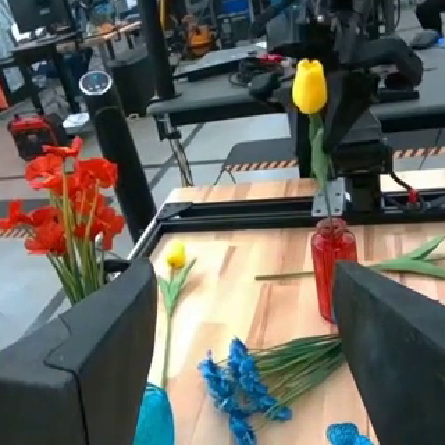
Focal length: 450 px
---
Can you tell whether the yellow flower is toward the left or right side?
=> Right
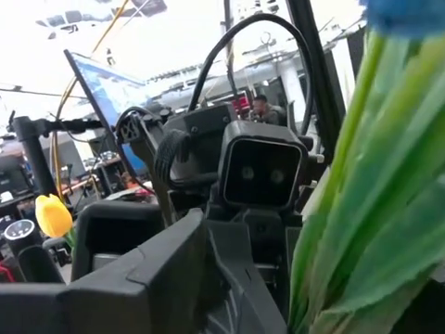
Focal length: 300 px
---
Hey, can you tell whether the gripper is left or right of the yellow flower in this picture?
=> Right
